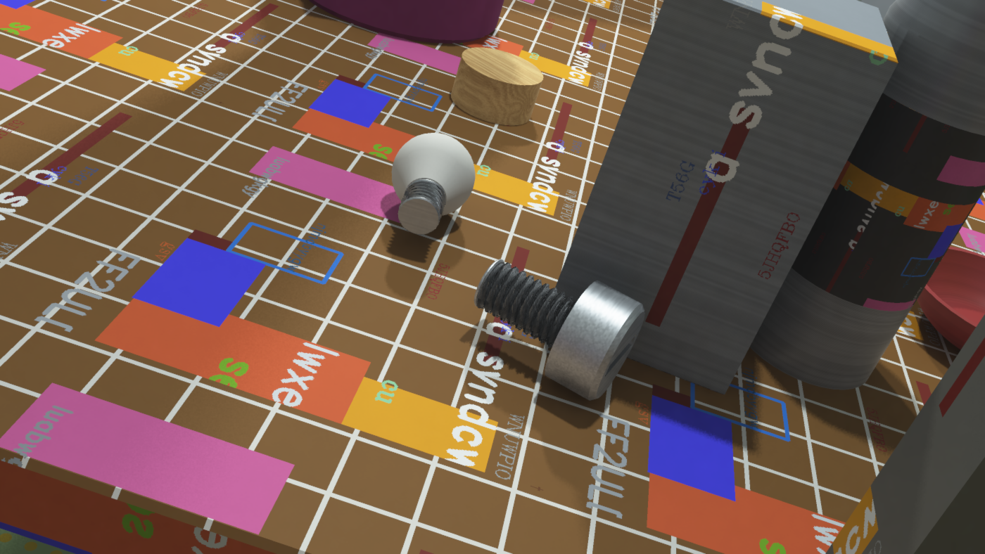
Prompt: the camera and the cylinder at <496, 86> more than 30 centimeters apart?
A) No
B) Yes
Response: B)

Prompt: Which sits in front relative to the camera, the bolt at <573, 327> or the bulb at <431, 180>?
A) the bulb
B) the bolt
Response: B)

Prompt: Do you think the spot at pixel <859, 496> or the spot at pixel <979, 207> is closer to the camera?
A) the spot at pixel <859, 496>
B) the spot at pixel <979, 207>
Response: A)

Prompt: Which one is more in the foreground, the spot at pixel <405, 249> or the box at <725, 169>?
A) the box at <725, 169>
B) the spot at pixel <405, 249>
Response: A)

